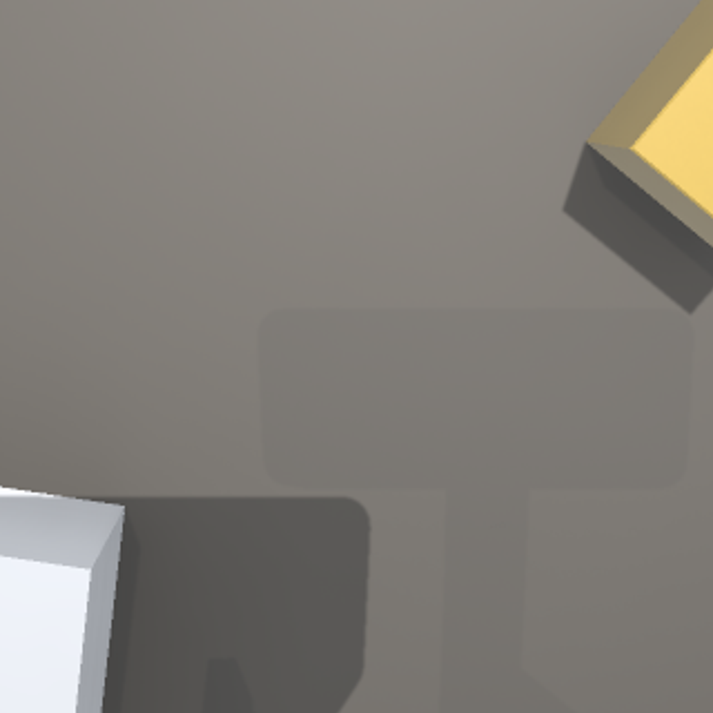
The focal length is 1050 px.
Point 524,228 appears at a camera distance of 185 mm.
From the lens, point 32,3 is about 175 mm away.
Measured in 3D, the distance from point 346,667 to point 206,711 is 30 mm.
